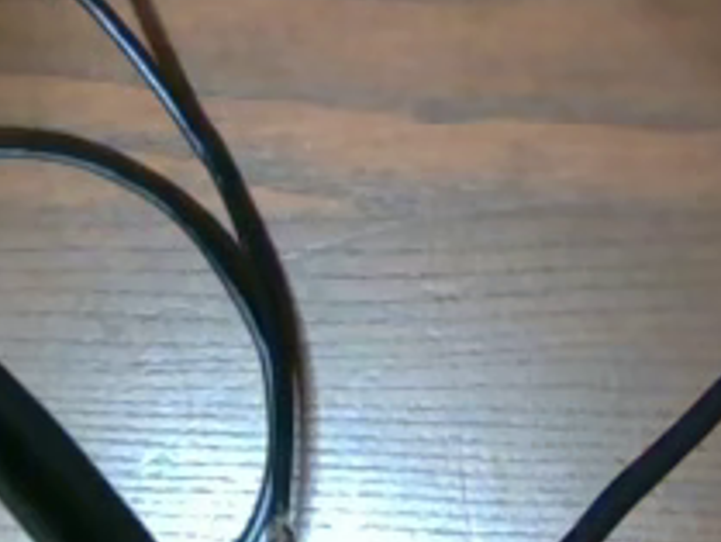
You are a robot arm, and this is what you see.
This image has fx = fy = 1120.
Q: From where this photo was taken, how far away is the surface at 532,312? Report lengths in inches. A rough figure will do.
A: Roughly 10in.
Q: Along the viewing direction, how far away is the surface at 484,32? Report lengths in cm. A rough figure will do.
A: Roughly 25cm.
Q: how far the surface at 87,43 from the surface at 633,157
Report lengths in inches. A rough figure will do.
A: Roughly 5in.
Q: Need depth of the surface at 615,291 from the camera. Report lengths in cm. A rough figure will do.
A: Roughly 25cm.
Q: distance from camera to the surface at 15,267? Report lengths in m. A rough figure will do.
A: Roughly 0.27m.
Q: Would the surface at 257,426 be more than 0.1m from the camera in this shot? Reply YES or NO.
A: YES.
